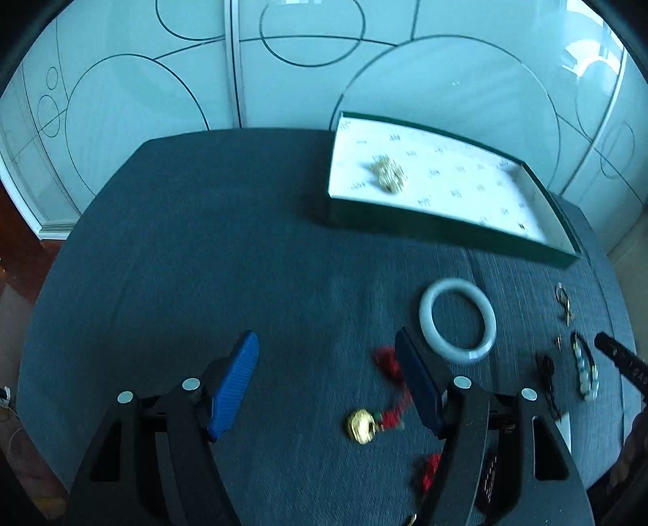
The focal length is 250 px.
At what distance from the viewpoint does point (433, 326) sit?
16.1 centimetres

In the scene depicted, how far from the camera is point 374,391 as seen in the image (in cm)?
14.3

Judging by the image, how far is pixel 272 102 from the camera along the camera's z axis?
330 millimetres

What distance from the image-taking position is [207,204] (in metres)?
0.227

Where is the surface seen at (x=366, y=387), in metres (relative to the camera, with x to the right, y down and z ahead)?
(0.025, 0.074, 0.144)

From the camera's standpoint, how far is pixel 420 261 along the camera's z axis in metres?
0.203

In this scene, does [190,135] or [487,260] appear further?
[190,135]

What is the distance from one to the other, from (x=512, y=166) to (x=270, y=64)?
1.410ft

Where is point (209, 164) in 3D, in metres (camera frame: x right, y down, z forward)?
(-0.151, -0.137, 0.272)

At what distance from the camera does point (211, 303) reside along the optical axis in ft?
0.556

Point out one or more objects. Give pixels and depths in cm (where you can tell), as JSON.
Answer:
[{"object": "red cord", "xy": [391, 419]}, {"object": "small gold stud", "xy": [558, 342]}, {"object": "green box", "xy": [445, 226], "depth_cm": 19.5}, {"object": "pale jade bangle", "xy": [457, 319]}]

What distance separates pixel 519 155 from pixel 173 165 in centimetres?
60.1

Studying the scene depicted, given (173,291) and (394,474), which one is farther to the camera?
(173,291)

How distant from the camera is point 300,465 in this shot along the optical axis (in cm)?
11.4

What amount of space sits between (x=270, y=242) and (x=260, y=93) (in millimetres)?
291

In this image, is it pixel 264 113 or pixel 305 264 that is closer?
pixel 305 264

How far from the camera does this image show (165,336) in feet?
0.496

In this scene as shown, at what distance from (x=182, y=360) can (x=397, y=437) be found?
0.152 metres
